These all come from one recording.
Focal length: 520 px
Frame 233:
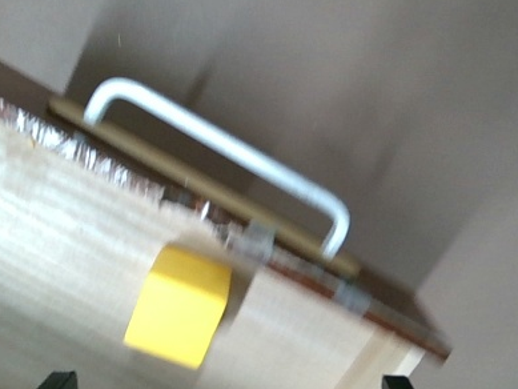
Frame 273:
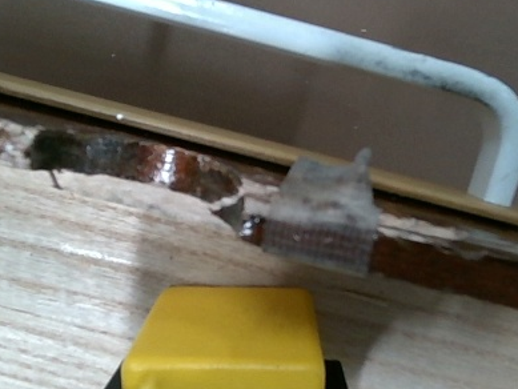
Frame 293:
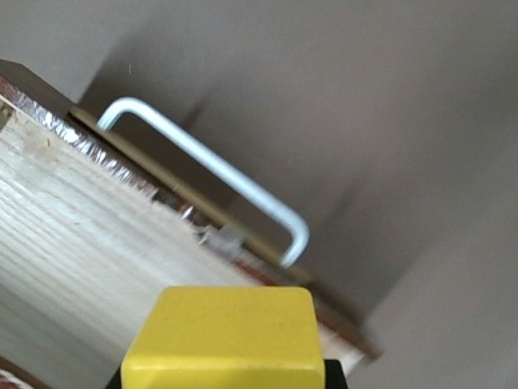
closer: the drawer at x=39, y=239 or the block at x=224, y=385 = block
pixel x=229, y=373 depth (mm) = 129
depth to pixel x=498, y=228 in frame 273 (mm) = 109
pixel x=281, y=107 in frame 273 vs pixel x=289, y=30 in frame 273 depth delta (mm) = 148
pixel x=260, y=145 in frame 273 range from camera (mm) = 124
